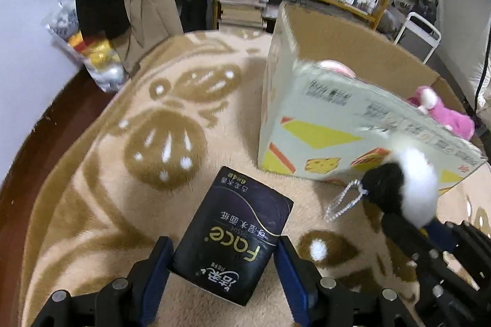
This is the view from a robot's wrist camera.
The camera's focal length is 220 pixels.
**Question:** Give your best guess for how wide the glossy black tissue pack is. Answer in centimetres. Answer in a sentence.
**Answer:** The physical width of the glossy black tissue pack comes out to 4.6 cm.

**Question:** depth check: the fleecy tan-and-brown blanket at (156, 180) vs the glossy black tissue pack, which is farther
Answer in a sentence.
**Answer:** When the fleecy tan-and-brown blanket and the glossy black tissue pack are compared by camera distance, the farther is the fleecy tan-and-brown blanket.

